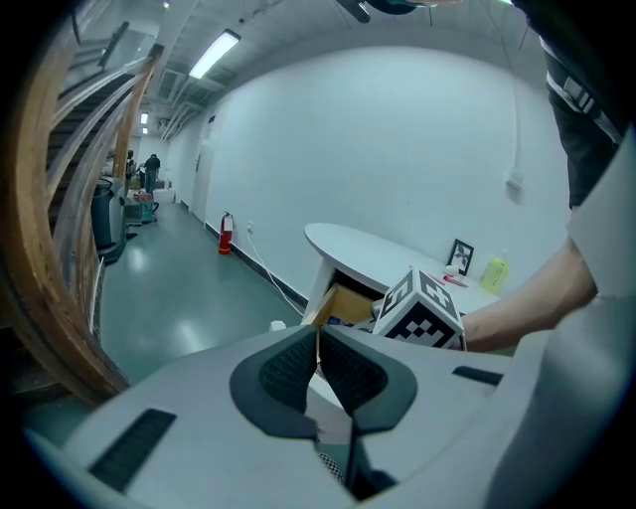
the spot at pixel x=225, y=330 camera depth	82 centimetres
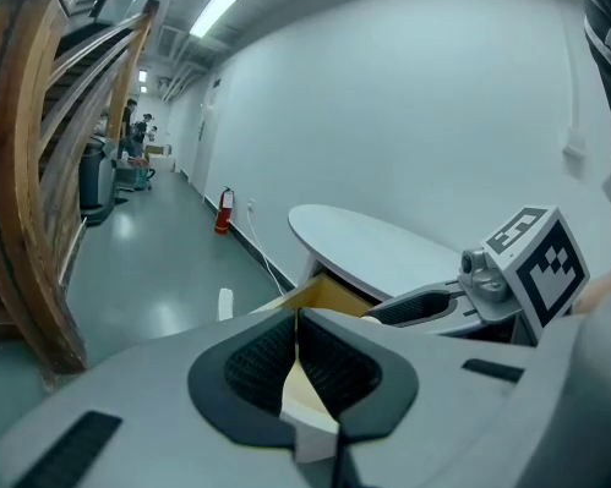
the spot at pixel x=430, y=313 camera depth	18 centimetres
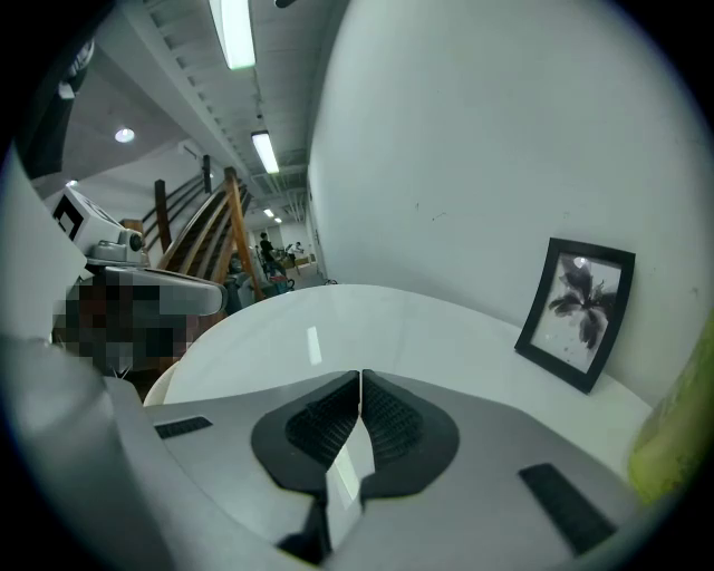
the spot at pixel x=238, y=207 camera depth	214 centimetres
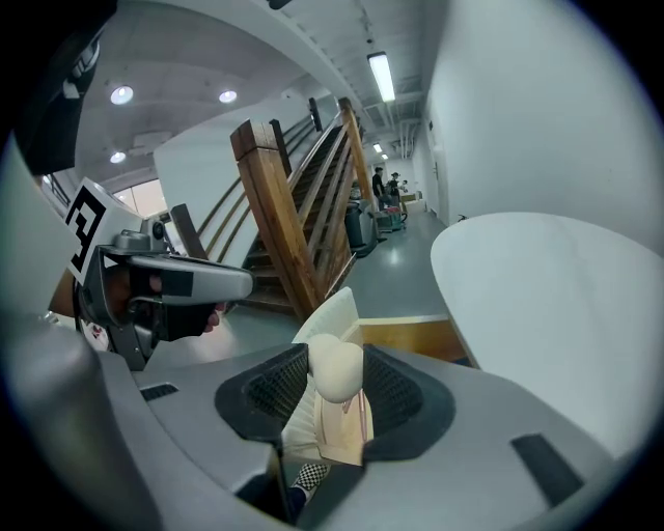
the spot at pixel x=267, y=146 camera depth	59 centimetres
